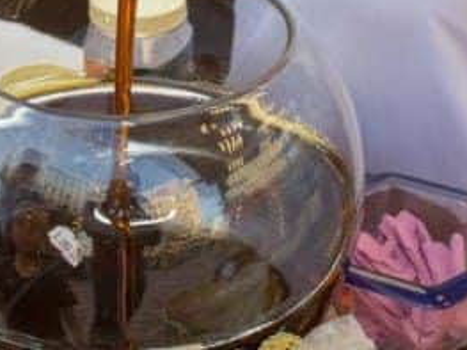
<question>depth of the jar lid located at (148,11)
Tell me briefly.</question>
<answer>The camera is separated from the jar lid located at (148,11) by 1.40 m.</answer>
